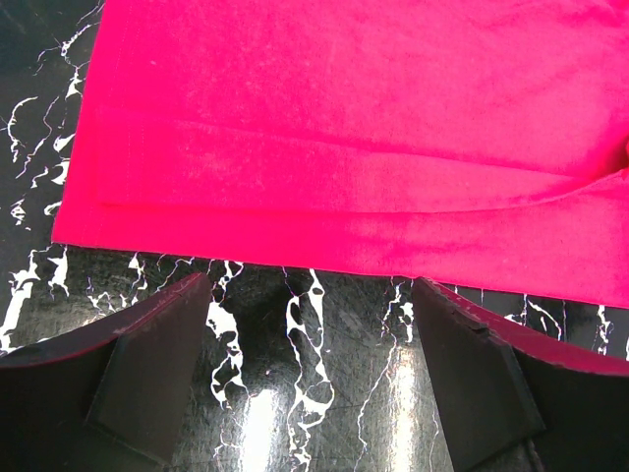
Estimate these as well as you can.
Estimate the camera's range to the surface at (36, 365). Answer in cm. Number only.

6.0

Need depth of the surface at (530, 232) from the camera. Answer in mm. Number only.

305

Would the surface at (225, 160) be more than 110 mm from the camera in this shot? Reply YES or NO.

YES

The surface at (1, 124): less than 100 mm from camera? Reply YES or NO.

NO

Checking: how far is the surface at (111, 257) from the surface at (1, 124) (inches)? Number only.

3.7

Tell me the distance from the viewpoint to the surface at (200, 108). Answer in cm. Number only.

24.1

